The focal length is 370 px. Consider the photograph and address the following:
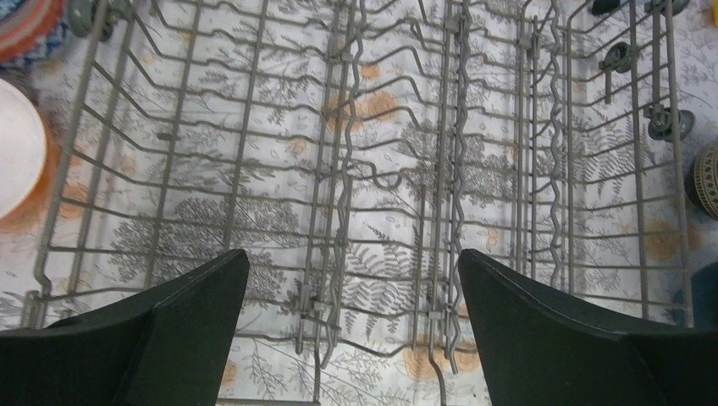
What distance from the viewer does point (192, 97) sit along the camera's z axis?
0.324 m

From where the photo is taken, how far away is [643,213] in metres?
0.384

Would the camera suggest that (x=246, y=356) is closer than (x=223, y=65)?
Yes

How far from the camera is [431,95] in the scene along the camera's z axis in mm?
366

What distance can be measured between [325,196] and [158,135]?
0.496 ft

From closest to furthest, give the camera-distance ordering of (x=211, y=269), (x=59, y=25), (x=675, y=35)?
(x=211, y=269), (x=59, y=25), (x=675, y=35)

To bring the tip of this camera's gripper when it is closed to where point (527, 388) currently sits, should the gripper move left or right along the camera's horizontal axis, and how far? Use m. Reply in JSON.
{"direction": "right", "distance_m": 0.044}

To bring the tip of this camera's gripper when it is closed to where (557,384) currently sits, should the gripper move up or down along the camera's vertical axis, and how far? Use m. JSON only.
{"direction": "down", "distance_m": 0.020}

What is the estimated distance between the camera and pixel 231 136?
1.067ft

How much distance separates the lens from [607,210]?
384 millimetres

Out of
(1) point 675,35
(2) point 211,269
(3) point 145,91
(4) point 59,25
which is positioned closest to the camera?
(2) point 211,269

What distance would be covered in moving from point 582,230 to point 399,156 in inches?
8.22

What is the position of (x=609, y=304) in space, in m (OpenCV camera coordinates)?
(0.255, 0.101, 0.369)

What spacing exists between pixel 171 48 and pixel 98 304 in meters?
0.228

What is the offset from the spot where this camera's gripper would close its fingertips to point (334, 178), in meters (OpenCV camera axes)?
(-0.022, -0.045, 0.180)

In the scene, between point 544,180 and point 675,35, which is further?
point 675,35

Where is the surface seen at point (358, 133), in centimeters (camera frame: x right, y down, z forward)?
(-0.2, -7.0, 34.7)

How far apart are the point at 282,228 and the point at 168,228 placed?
0.308ft

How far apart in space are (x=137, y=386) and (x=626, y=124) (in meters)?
0.494

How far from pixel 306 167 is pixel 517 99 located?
23.5cm

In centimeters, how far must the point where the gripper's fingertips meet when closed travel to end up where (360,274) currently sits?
18.3

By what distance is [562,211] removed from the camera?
1.228 feet

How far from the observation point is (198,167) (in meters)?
0.316

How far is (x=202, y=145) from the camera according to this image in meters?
0.320

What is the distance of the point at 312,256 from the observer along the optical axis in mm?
323

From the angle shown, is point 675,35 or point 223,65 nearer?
point 223,65

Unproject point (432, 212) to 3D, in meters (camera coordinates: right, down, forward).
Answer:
(0.068, 0.005, 0.348)
